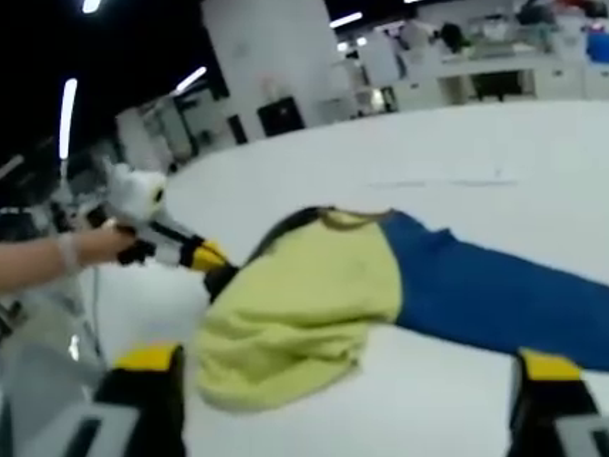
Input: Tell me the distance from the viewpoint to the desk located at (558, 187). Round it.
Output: 34 centimeters
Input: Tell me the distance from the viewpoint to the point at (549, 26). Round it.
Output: 315 centimeters
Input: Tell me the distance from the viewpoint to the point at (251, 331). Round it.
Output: 29 centimeters
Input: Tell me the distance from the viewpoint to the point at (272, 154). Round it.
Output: 119 centimeters
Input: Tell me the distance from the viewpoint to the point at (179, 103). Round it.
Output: 538 centimeters
